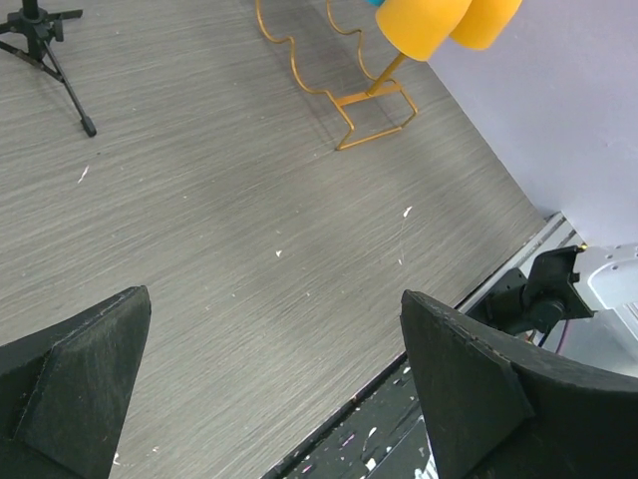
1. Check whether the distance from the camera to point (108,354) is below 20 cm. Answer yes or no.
yes
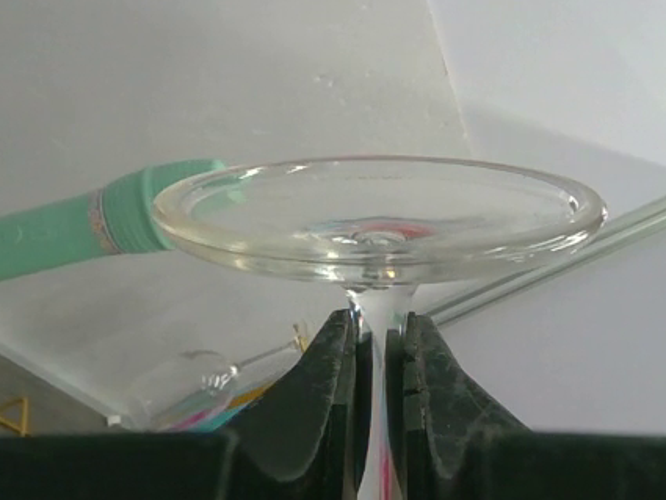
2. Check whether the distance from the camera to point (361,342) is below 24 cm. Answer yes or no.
yes
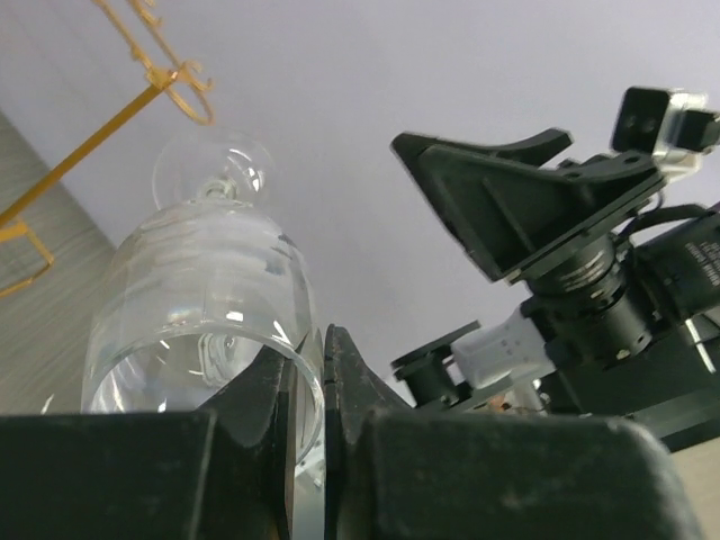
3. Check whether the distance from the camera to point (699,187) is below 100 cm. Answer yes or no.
yes
